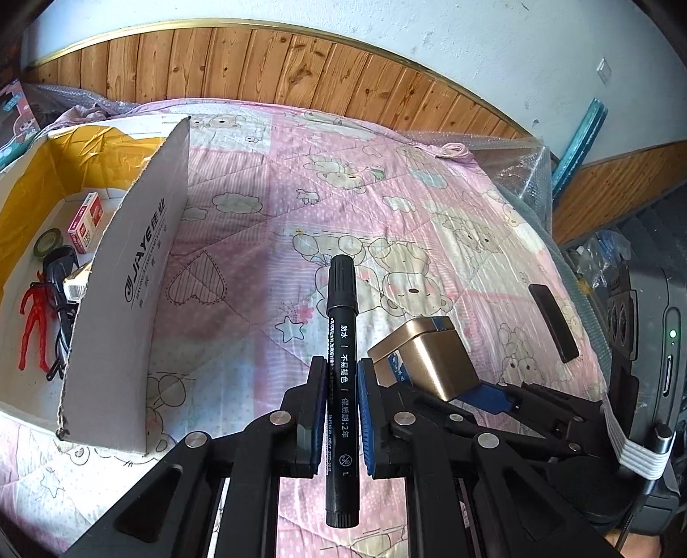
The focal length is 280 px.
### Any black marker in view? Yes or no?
yes

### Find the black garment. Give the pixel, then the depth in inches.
I can't find the black garment in this picture.

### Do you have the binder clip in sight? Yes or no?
no

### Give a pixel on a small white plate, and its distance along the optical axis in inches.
There isn't a small white plate in this view.

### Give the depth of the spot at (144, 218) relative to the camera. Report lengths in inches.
approx. 6.4 inches

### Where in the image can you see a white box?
(131, 281)

